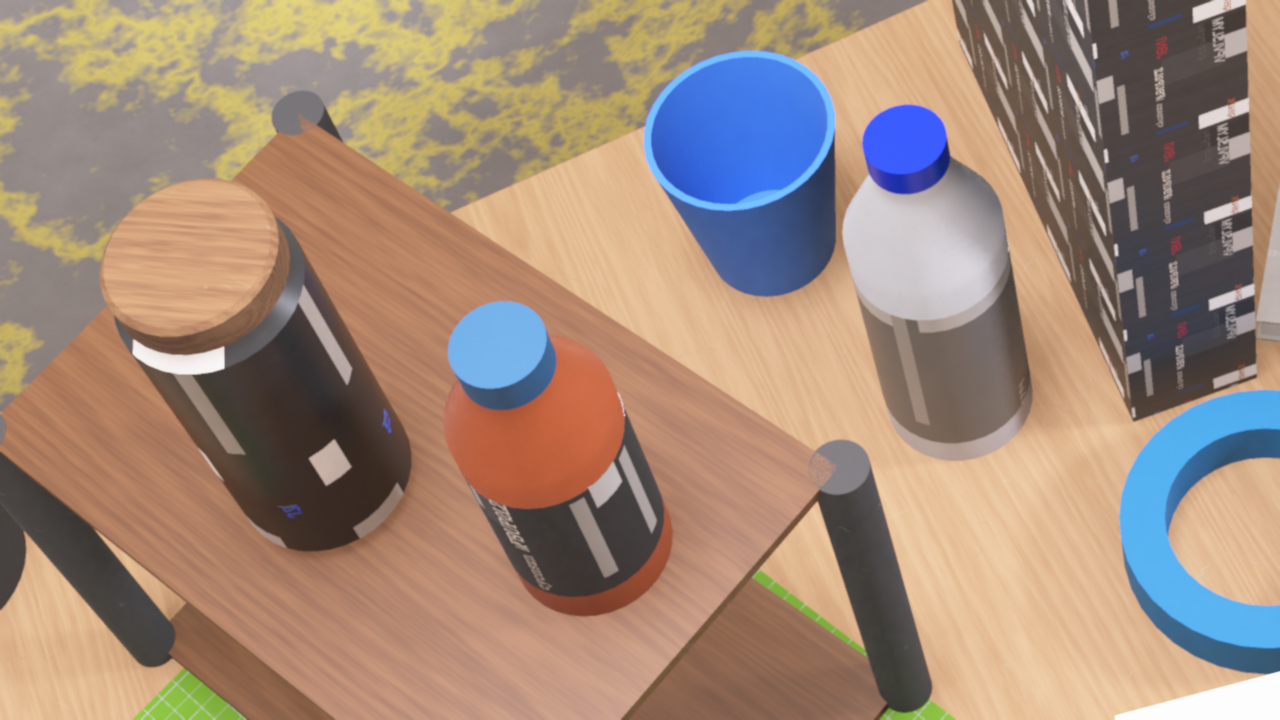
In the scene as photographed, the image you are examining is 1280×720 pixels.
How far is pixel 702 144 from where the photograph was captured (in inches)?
45.60

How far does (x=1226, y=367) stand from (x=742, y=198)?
0.23 m

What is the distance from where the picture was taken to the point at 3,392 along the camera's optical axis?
5.067 ft

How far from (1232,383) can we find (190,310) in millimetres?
468

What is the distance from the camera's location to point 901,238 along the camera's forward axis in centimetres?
99.0

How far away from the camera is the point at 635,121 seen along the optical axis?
1.56 m

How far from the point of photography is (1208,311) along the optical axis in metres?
1.05

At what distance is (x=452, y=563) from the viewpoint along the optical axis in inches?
36.33

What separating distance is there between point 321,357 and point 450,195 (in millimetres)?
702

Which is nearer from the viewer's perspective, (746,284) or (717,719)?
(717,719)

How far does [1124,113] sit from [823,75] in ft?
1.02

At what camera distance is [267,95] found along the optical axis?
1.43 meters

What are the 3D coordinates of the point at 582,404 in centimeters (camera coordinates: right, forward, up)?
(-1.7, 82.3, -1.3)

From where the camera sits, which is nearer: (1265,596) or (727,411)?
(727,411)

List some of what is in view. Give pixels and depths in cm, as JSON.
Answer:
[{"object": "jar", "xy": [256, 363], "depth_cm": 83.2}]

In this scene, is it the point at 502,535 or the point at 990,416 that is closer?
the point at 502,535

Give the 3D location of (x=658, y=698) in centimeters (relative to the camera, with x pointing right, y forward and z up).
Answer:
(0.7, 107.7, -13.3)

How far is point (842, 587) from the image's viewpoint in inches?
42.97
